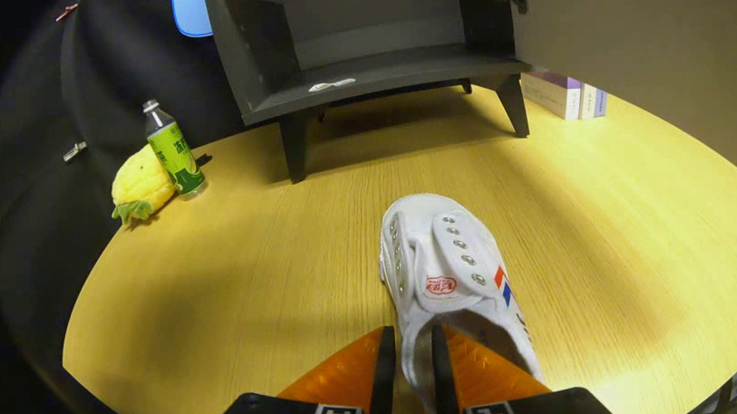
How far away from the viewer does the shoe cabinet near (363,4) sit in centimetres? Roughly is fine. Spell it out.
forty-four centimetres
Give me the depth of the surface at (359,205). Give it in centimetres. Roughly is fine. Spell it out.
thirty-two centimetres
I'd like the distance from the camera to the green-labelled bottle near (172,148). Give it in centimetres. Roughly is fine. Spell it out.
forty centimetres
